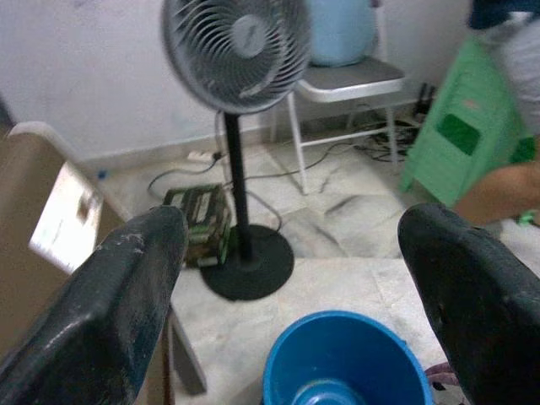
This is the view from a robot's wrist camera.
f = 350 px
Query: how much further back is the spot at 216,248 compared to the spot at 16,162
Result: 70.3 cm
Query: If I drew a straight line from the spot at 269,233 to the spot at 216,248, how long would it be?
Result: 20.0 cm
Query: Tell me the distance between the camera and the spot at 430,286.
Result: 8.4 cm
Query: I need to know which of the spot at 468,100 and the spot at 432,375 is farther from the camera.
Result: the spot at 468,100
